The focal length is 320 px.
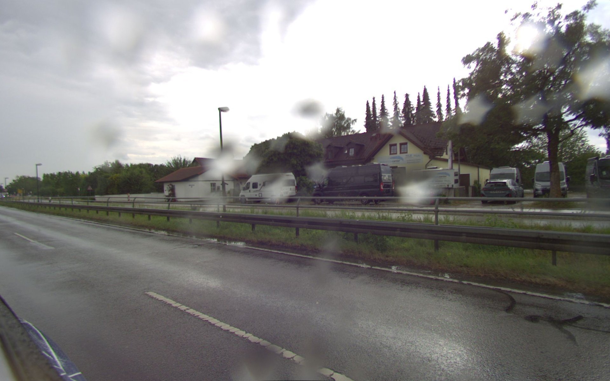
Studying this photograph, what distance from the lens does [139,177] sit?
47.1 meters

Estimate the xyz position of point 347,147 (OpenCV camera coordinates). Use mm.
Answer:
(5675, -4855, 37982)

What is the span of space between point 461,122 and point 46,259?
824 inches

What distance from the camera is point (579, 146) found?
47.2 meters

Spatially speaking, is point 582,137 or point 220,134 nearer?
point 220,134

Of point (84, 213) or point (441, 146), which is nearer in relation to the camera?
point (84, 213)

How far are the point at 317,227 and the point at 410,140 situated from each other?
87.5ft

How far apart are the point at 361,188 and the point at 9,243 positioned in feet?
59.5

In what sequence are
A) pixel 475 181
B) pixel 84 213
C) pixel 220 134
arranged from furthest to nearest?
pixel 475 181 → pixel 84 213 → pixel 220 134

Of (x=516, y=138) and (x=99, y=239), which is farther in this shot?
(x=516, y=138)

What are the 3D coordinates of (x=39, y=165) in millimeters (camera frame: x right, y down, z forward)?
(-32355, -2846, 39400)

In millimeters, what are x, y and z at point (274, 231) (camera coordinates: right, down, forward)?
(-807, 1312, 10074)

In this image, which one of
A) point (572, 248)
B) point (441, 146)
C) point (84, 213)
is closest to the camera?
point (572, 248)

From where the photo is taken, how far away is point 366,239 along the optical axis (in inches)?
315

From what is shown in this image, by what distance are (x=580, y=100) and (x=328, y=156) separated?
25.9 metres

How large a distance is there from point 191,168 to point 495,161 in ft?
149

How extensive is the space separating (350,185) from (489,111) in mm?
9475

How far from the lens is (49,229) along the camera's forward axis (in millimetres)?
13924

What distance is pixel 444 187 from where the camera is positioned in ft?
72.0

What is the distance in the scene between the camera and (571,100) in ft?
50.2

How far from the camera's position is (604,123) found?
14823mm

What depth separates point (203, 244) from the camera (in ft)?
36.7

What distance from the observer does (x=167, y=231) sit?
41.8ft
